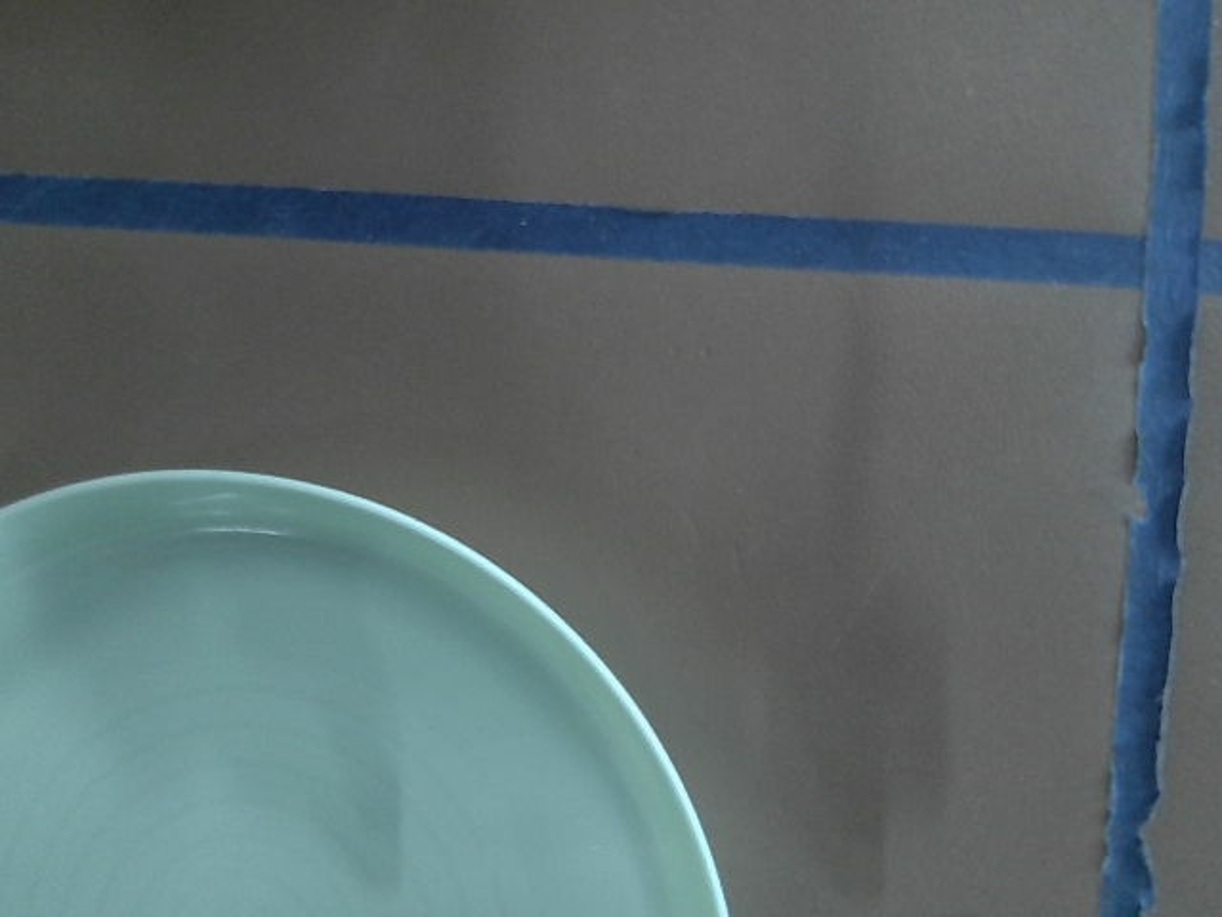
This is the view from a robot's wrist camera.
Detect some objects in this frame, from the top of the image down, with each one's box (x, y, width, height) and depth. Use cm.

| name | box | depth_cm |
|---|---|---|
| blue tape | [1102, 0, 109, 917] | 16.1 |
| blue tape | [0, 174, 1144, 114] | 17.3 |
| light green plate | [0, 472, 726, 445] | 16.5 |

